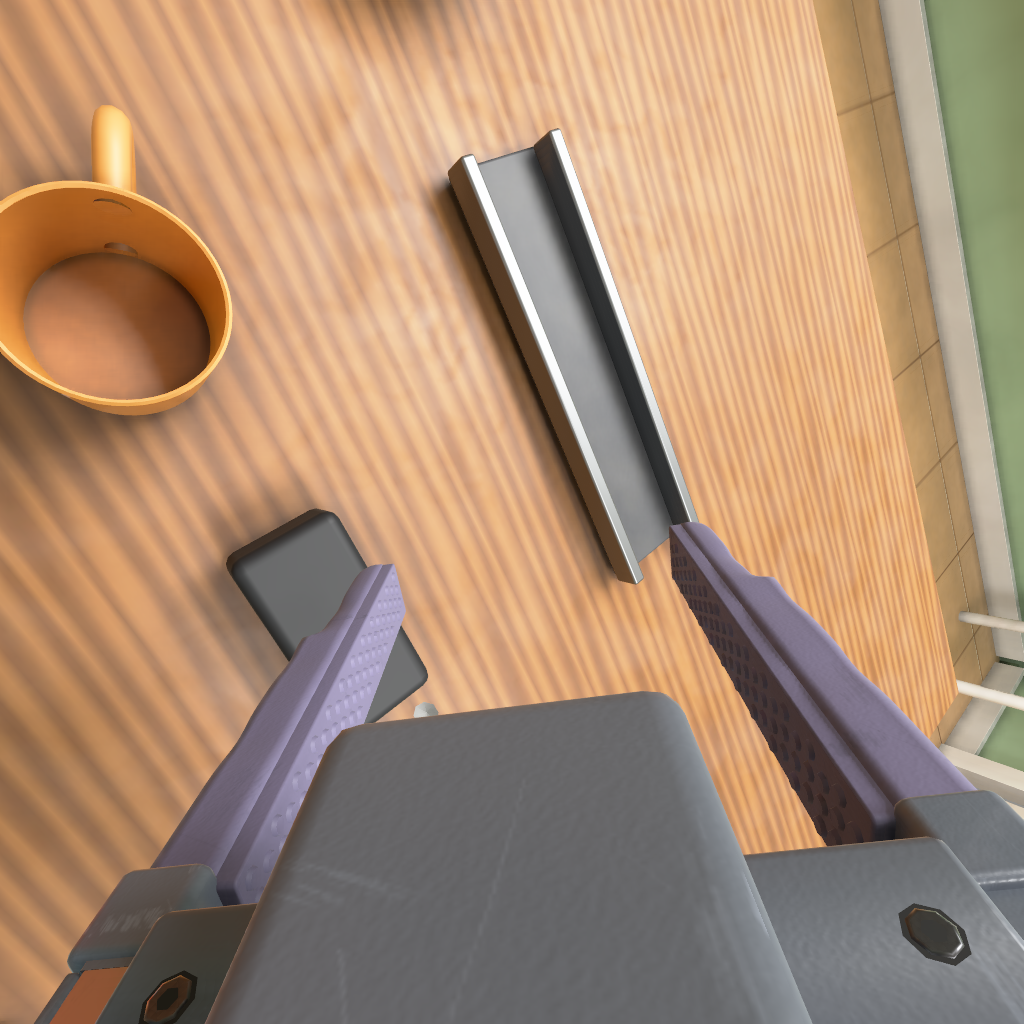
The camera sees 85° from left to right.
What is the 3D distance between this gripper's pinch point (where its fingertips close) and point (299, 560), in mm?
122

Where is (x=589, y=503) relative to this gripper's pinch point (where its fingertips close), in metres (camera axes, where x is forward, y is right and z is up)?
(0.182, 0.042, 0.023)

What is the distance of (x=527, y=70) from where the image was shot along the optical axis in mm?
324

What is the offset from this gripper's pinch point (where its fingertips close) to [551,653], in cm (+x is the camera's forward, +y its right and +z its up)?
(18.9, 1.9, -7.3)

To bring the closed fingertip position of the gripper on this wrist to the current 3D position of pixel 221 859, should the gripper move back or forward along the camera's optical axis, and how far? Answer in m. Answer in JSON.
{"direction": "back", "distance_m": 0.091}

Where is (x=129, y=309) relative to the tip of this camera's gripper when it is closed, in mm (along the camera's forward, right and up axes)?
(60, -162, 100)

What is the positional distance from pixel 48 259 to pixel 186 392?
7.8 cm

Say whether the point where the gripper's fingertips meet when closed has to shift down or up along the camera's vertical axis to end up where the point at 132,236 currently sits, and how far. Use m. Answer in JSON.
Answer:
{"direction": "up", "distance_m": 0.120}

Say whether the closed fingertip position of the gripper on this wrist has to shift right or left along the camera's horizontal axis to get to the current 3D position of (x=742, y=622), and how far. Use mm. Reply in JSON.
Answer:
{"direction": "right", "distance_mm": 39}

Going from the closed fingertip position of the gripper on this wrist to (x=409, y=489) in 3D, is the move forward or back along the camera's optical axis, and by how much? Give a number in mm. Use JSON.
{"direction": "forward", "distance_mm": 133}

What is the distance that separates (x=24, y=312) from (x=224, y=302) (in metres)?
0.082

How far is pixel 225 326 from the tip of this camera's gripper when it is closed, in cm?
13.9

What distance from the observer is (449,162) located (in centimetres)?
30.2

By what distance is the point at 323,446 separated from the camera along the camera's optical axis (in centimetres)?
27.6

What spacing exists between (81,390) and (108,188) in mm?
81

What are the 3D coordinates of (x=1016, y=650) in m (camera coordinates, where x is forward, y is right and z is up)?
(2.616, 2.359, -0.648)

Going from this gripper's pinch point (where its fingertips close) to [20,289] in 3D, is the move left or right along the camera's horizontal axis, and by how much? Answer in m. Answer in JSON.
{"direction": "left", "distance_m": 0.185}

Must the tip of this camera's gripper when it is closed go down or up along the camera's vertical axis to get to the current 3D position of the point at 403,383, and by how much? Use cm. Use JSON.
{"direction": "up", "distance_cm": 8.5}

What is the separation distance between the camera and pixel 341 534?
250mm

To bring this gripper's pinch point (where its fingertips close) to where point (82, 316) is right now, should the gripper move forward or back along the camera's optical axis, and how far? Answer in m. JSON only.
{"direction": "forward", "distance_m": 0.052}
